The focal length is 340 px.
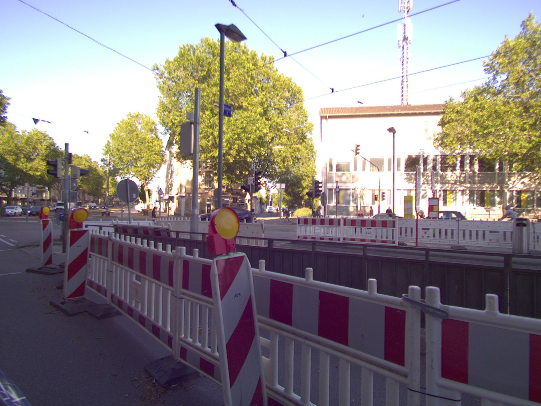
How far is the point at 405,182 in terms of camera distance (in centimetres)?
3824

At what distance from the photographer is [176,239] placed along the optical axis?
6210 millimetres

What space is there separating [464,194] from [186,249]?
1523 inches

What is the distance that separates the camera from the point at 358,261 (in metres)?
9.93

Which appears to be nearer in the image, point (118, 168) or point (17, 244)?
point (17, 244)

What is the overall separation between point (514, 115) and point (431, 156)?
12.7m

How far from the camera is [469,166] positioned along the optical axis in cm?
3725

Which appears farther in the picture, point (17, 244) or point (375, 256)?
point (17, 244)

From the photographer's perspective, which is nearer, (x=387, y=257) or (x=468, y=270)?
(x=468, y=270)

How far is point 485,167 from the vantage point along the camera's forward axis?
39504mm

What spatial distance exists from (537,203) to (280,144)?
3022 centimetres

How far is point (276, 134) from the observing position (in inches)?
1889

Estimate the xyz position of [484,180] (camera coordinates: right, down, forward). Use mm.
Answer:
(22894, -2392, 36997)

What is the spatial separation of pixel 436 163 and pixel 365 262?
3234 cm

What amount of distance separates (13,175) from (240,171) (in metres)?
44.4

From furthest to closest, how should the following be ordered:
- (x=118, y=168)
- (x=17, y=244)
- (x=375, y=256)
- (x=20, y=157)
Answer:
1. (x=20, y=157)
2. (x=118, y=168)
3. (x=17, y=244)
4. (x=375, y=256)

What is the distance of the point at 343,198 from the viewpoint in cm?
3974

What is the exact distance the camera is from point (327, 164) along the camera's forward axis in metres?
39.7

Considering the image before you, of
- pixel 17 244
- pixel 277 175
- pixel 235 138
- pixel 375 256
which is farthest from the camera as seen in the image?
pixel 277 175

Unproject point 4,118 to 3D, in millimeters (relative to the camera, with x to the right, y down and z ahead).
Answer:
(-30780, -9486, 37997)

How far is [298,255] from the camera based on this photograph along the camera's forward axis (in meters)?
11.0

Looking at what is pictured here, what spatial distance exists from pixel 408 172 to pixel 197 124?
39.0 meters

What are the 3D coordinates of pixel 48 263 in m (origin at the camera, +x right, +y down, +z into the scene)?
(-5.04, 1.32, 7.49)
